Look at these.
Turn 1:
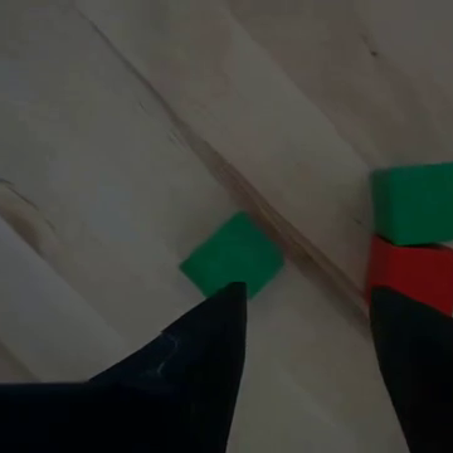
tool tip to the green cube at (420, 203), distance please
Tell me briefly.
7.1 cm from the fingertips.
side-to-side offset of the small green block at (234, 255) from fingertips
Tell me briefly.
Something like 2.7 cm left.
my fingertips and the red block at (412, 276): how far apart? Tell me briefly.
Something like 6.6 cm.
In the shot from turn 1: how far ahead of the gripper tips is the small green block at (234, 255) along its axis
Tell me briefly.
6.2 cm along the approach axis.
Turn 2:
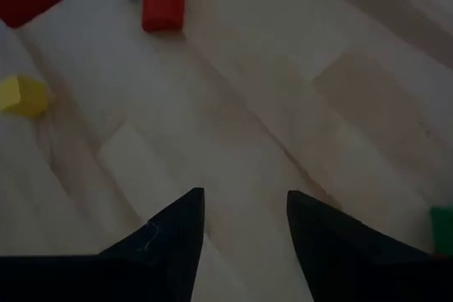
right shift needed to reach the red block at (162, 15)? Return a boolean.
False
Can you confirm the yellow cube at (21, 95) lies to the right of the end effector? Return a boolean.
False
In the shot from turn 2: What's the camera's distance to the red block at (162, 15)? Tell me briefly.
About 23.6 cm.
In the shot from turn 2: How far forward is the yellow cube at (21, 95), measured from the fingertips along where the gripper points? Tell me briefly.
It's 16.3 cm.
